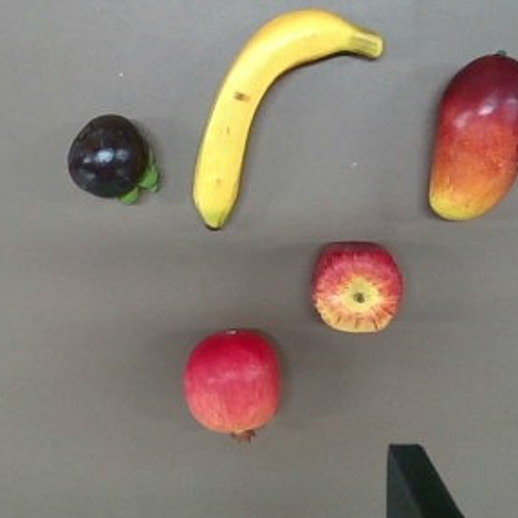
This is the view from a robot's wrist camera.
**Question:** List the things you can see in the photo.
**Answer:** Mangosteen, banana, mango, apple, pomegranate, dark gripper finger

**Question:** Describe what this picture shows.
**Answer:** Five pieces of fruit, including a yellow banana and a red-and-yellow mango, lie spread out on a plain grey surface, with a dark gripper finger poking in at the bottom edge.

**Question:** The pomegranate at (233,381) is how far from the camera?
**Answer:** 20.3 in

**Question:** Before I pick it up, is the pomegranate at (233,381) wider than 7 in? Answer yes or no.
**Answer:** No

